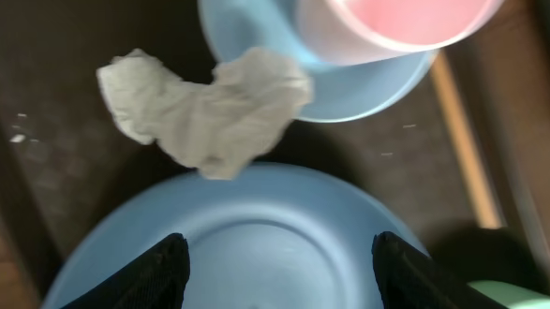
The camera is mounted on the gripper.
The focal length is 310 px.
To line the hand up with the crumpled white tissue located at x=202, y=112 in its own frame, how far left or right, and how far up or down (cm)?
Move 3.4 cm to the left and 2.3 cm up.
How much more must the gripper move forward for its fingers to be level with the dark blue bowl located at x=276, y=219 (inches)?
3.1 in along the approach axis.
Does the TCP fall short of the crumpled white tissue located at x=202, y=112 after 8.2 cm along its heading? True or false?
False.
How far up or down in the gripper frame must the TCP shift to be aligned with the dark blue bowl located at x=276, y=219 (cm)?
The TCP, moving up or down in the gripper's own frame to center on the dark blue bowl located at x=276, y=219, needs to go 5.7 cm down.
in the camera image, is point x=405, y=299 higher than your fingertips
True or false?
False.
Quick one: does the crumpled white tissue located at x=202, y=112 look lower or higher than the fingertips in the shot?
The crumpled white tissue located at x=202, y=112 is higher in the shot.
